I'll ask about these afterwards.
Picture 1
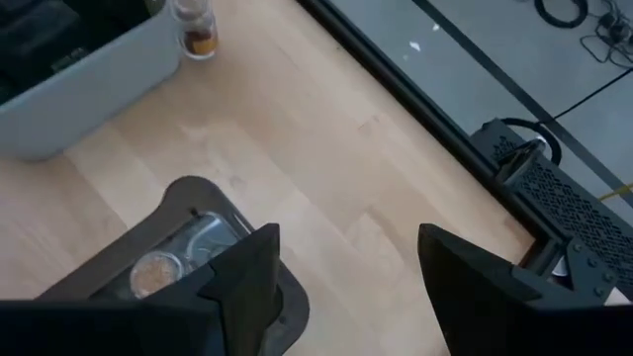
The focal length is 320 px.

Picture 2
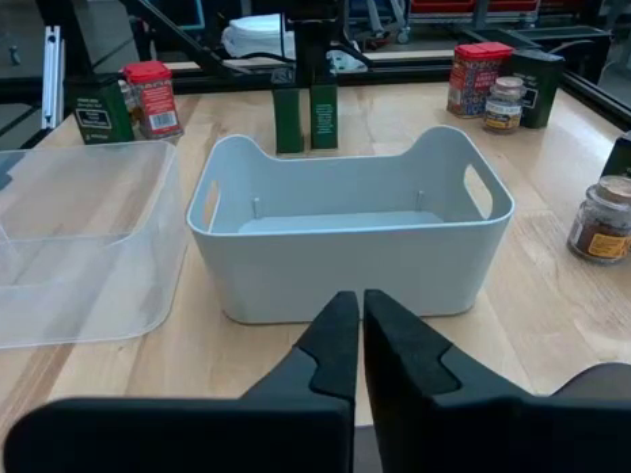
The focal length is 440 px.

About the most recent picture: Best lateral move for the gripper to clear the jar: left.
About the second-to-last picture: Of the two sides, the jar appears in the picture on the left.
